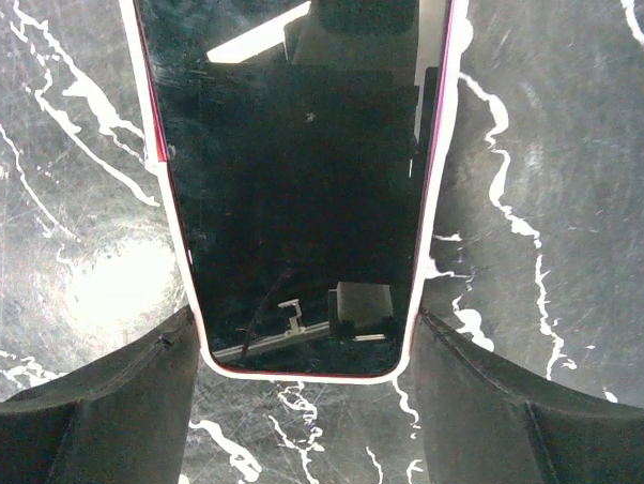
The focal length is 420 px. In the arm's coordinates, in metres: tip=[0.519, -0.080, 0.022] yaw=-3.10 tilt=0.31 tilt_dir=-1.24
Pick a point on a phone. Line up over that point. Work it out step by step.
Phone: at (297, 127)
Spot straight below the gripper: (307, 317)
Gap right in the image ≈ -0.002 m
Gap up in the image ≈ 0.067 m
Image right, in the arm's axes = (cos(yaw), sin(yaw)) = (cos(-3.10), sin(-3.10)) = (-0.999, -0.042)
Image up, in the arm's axes = (-sin(yaw), cos(yaw)) = (0.042, -0.999)
Move = gap right × image right + gap up × image up = -0.002 × (-0.999, -0.042) + 0.067 × (0.042, -0.999) = (0.005, -0.067) m
New position = tip + move = (0.519, -0.080) + (0.005, -0.067) = (0.524, -0.147) m
Distance to move = √(0.005² + (-0.067)²) = 0.067 m
Lined up before moving (within 0.02 m)? 0.067 ≥ 0.02, so no
